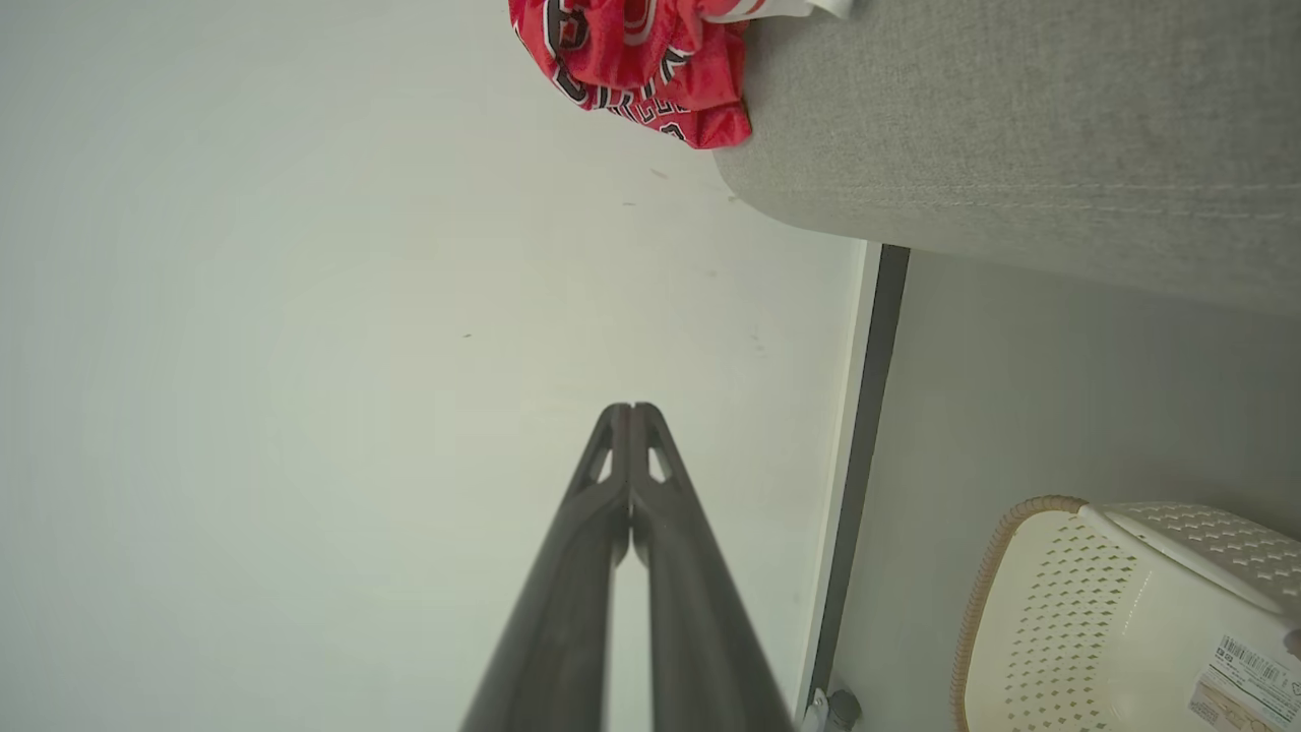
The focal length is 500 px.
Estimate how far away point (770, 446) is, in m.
0.762
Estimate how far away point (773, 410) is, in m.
0.737
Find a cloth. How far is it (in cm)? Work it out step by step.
Position in the image: (634, 57)
Edge pixels: (545, 74), (742, 74)
Apparent size = 742 − 545 = 197 px
Real size ≈ 10.7 cm
Depth = focal length × real size ÷ apparent size = 500 × 10.7 ÷ 197 = 27.2 cm
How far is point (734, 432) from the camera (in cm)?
74.5
